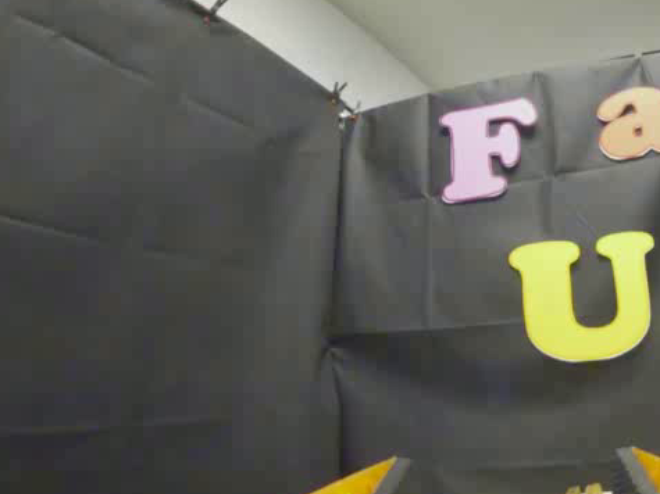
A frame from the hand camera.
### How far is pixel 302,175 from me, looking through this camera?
54.0 in

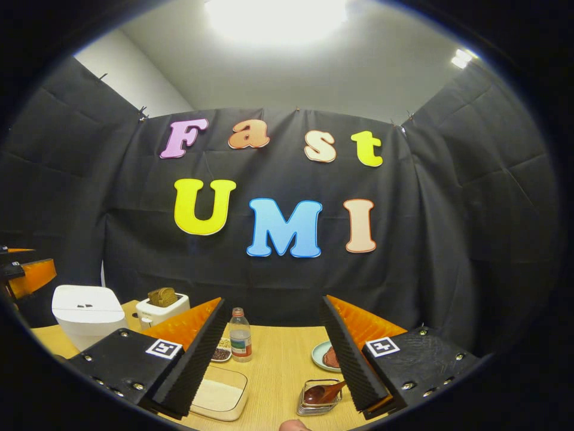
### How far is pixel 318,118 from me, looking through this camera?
41.7 in

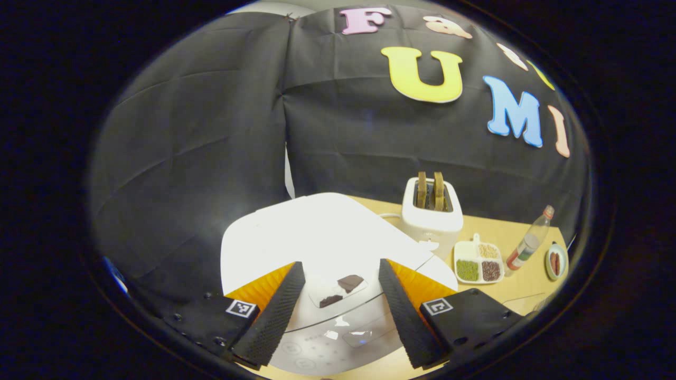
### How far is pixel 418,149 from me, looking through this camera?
23.4 in

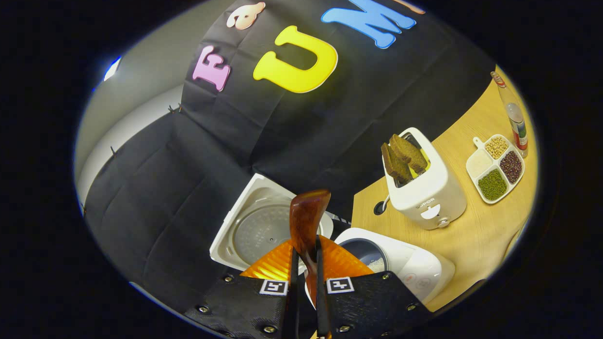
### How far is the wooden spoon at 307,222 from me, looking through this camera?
3.8 in

